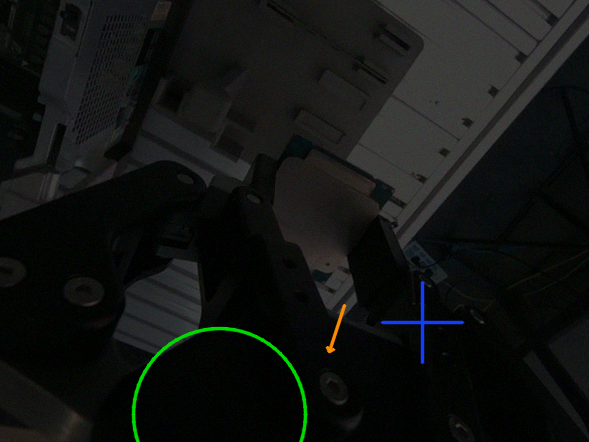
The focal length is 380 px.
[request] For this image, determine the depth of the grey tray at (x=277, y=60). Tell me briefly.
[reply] 38.7 cm.
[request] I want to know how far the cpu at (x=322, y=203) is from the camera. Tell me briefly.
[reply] It's 14.1 cm away.
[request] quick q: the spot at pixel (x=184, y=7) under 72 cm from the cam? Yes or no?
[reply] yes
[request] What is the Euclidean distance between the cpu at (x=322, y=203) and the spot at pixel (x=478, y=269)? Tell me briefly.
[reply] My estimate is 154.2 cm.
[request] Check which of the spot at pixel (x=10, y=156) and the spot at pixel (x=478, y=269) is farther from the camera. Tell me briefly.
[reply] the spot at pixel (x=478, y=269)
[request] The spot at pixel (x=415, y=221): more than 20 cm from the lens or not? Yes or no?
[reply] yes
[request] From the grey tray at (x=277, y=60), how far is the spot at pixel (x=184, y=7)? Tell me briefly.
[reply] My estimate is 10.0 cm.
